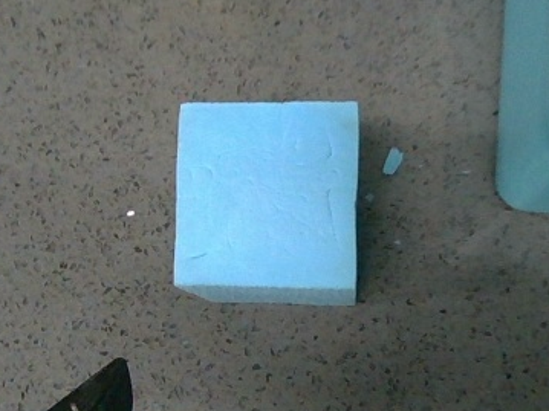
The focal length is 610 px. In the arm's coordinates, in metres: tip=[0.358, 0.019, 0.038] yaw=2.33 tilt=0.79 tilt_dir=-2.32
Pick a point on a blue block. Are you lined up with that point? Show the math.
Blue block: at (268, 170)
Going straight down, the gripper lands at: (360, 391)
Gap right in the image: about -0.029 m
Gap up in the image: about 0.065 m
Image right, in the arm's axes = (cos(yaw), sin(yaw)) = (cos(2.33), sin(2.33)) = (-0.688, 0.725)
Image up, in the arm's axes = (-sin(yaw), cos(yaw)) = (-0.725, -0.688)
Move = gap right * image right + gap up * image up = -0.029 * (-0.688, 0.725) + 0.065 * (-0.725, -0.688) = (-0.027, -0.066) m
New position = tip + move = (0.358, 0.019) + (-0.027, -0.066) = (0.331, -0.047) m
Distance to move = sqrt((-0.027)^2 + (-0.066)^2) = 0.071 m
Lined up (within 0.02 m)? 0.071 >= 0.02, so no
